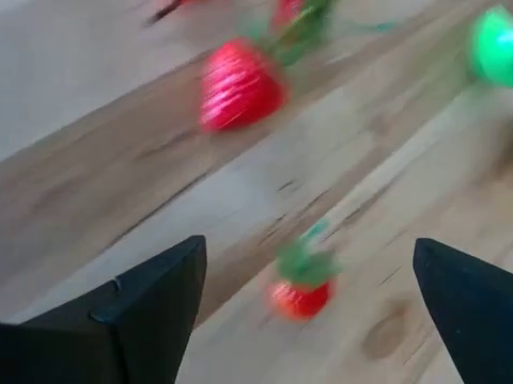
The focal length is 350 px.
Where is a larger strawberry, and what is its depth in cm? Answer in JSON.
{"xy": [242, 88], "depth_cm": 12.4}
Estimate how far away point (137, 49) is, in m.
0.134
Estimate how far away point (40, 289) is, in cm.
11.3
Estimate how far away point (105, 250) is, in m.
0.122
